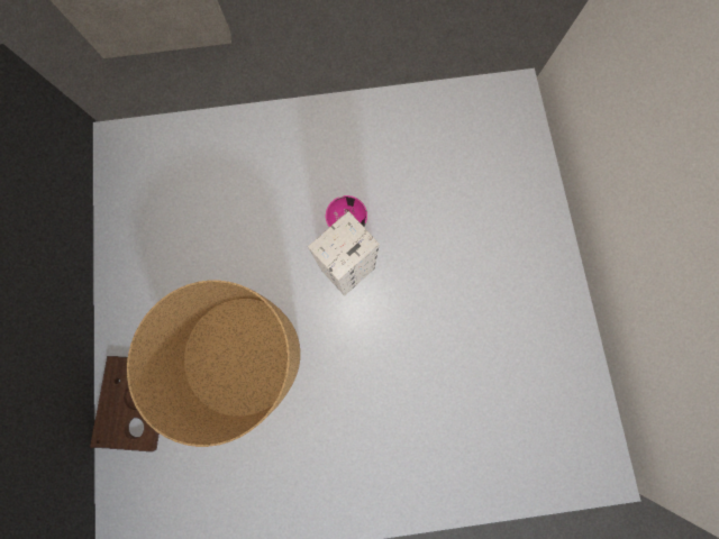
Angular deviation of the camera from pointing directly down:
11 deg
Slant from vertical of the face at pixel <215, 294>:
4 deg
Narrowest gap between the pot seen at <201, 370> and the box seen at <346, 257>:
103 millimetres
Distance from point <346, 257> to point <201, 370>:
395 millimetres
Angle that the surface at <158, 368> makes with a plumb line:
3 deg
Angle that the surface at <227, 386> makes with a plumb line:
90 deg
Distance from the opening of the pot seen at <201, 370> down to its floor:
165 millimetres
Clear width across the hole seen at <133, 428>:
37 millimetres
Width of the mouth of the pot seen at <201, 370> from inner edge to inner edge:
242 millimetres
